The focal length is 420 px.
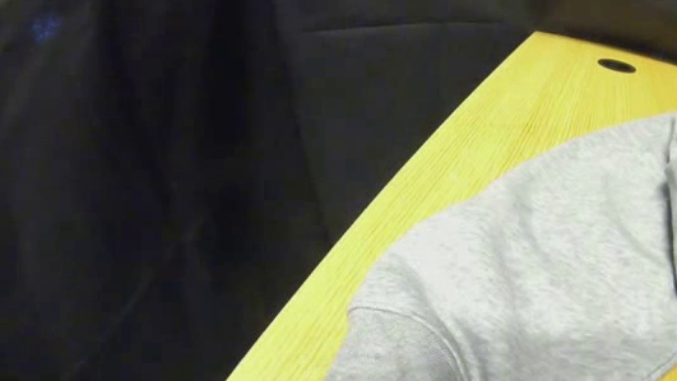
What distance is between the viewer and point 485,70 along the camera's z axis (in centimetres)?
60.9

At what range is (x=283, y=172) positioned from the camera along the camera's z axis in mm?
679

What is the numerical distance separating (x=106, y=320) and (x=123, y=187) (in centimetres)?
15.5

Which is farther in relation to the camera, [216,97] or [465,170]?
[216,97]

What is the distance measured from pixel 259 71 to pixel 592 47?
495 mm

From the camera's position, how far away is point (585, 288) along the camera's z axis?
0.165m

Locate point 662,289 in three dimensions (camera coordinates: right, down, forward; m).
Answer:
(0.161, 0.054, 0.152)

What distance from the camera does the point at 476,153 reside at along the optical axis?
0.293 metres

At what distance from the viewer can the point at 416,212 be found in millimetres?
247

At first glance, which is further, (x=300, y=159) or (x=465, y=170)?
(x=300, y=159)

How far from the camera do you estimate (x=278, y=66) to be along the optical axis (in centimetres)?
61.4

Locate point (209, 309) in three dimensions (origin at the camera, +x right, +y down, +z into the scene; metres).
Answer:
(-0.189, 0.178, 0.533)

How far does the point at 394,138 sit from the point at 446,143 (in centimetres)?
39.4

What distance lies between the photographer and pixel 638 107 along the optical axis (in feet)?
1.056

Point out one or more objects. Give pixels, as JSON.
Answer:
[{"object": "grey sweatshirt", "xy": [576, 269]}]

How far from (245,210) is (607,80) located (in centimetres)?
52.7

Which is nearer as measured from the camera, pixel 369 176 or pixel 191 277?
pixel 191 277

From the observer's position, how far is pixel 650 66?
1.407 ft
